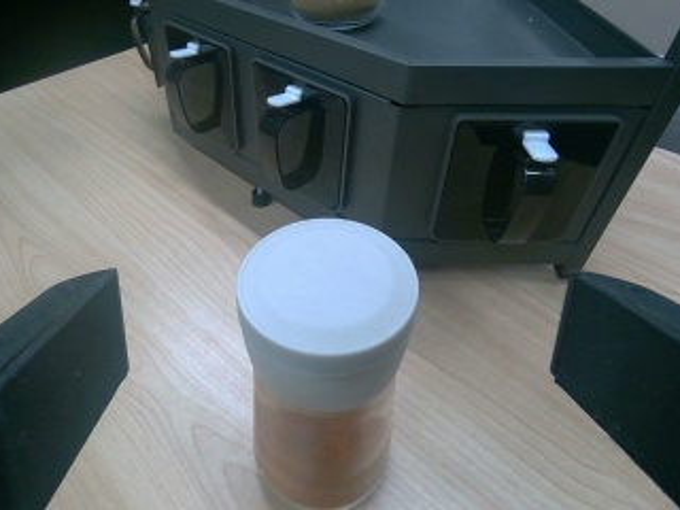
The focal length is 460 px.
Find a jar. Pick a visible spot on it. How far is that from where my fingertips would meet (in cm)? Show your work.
Where the fingertips would meet: at (332, 283), depth ≈ 11.2 cm
Jar: at (328, 360), depth ≈ 14.2 cm
Forward = object depth − fingertip depth = 14.2 − 11.2 = 3.0 cm
Right of the fingertips ≈ 0.1 cm
Down from the fingertips ≈ 2.5 cm
Distance = √(forward² + right² + down²) = √(3.0² + 0.1² + 2.5²) = 3.9 cm
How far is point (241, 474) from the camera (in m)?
0.259
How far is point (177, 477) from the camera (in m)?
0.259
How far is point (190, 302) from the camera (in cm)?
34.9
